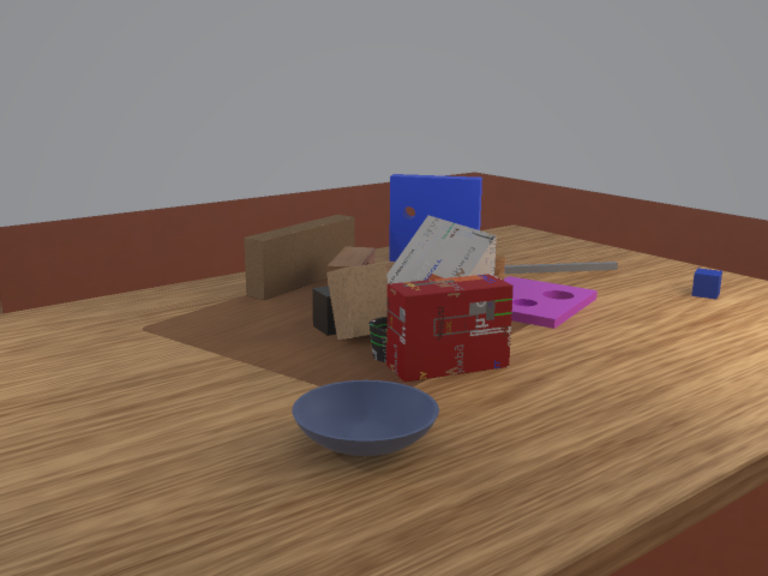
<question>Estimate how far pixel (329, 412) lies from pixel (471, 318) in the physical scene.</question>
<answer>18.0 cm</answer>
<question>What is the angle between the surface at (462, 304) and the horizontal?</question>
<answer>90 deg</answer>
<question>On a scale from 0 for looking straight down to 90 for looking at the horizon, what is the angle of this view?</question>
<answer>74 deg</answer>
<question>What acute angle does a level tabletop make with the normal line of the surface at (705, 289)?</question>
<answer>0 deg</answer>
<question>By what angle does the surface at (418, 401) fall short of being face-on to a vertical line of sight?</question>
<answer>59 deg</answer>
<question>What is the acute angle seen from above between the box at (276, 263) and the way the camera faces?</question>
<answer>35 deg</answer>
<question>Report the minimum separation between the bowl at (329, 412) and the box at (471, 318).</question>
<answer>6.8 cm</answer>
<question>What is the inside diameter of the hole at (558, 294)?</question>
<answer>3.9 cm</answer>
